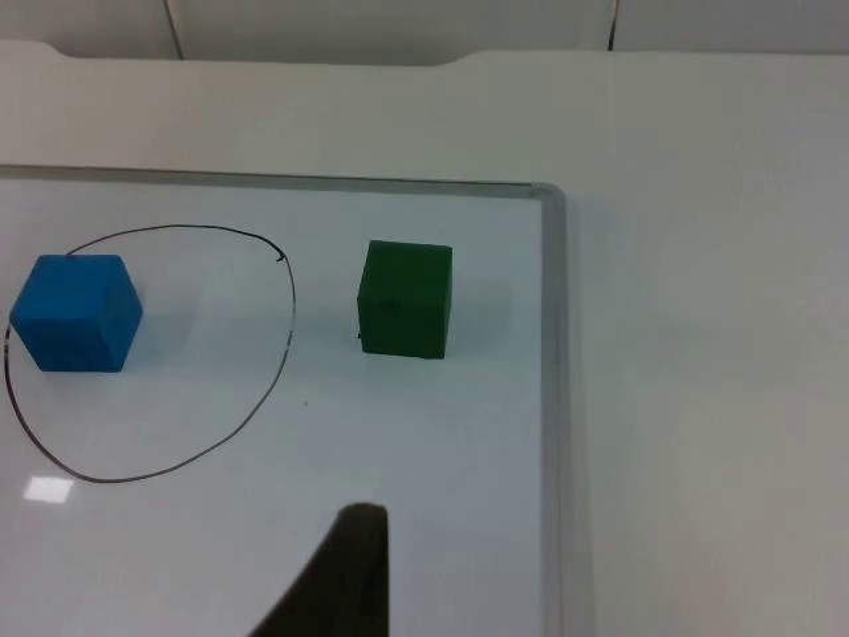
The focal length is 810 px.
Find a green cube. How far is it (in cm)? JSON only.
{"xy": [405, 297], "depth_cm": 44.9}
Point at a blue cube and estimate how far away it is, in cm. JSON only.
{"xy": [76, 312], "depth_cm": 45.0}
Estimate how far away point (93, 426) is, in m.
0.46
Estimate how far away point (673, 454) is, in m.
0.44
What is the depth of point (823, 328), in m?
0.50
